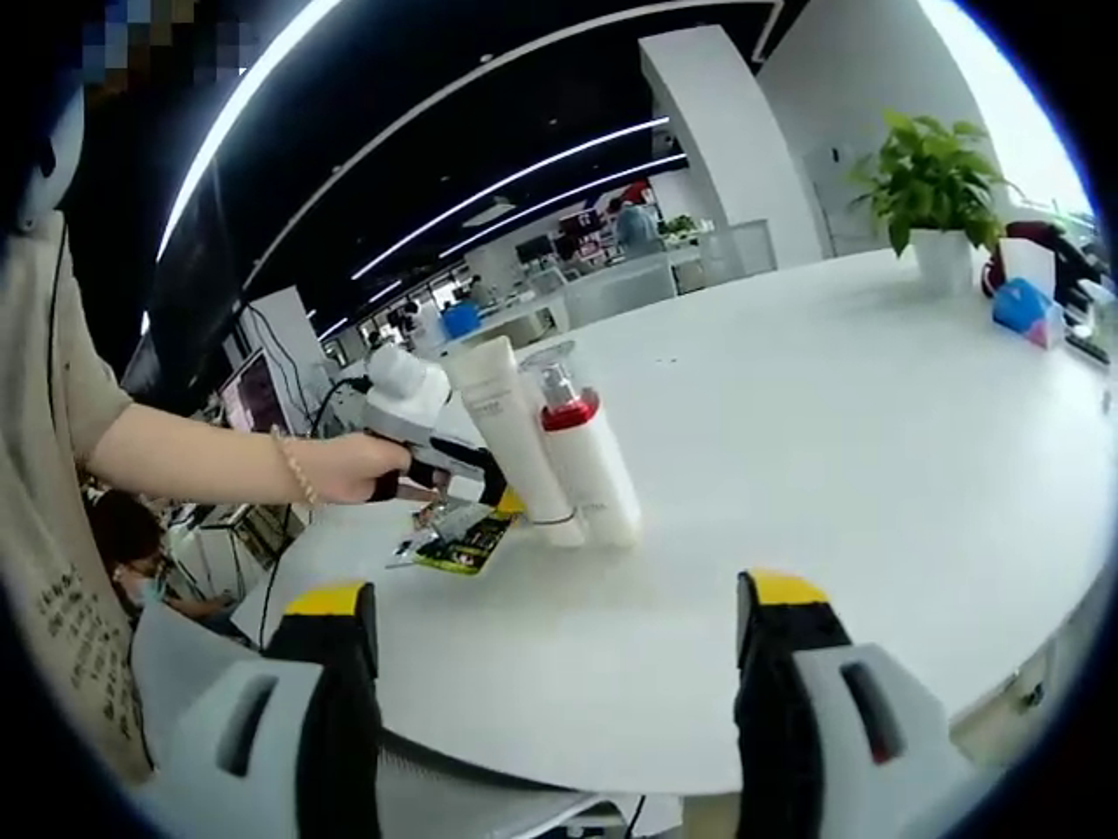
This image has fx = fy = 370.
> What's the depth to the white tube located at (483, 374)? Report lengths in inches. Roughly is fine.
It's 10 in away.
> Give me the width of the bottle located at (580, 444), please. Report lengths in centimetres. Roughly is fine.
5 cm wide.
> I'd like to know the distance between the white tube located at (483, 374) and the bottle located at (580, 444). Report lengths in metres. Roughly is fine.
I'd say 0.08 m.
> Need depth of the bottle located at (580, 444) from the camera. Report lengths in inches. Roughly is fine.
About 9 in.
